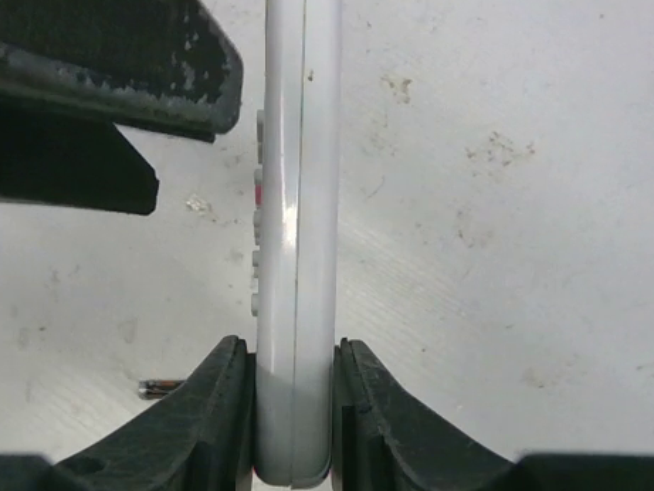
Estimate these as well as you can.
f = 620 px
Q: Looking at this photo, is the spot at x=139, y=195 or the spot at x=470, y=244 farther from where the picture was taken?
A: The spot at x=470, y=244
Q: Of the spot at x=134, y=395 and the spot at x=68, y=487, which one is farther from the camera?
A: The spot at x=134, y=395
Q: From where the camera stands, is the spot at x=213, y=446 or the spot at x=463, y=91 closer?
A: The spot at x=213, y=446
Q: The spot at x=501, y=342 is how far from the camera?
A: Roughly 13.0 inches
Q: Roughly how far is the spot at x=470, y=244 from the spot at x=68, y=487 in the actual scene?
A: Roughly 12.5 inches
Q: Next, the distance between the spot at x=501, y=342 and the spot at x=139, y=195.
A: Roughly 8.9 inches
Q: How far is the spot at x=463, y=91 to the spot at x=134, y=395?
A: Roughly 9.9 inches
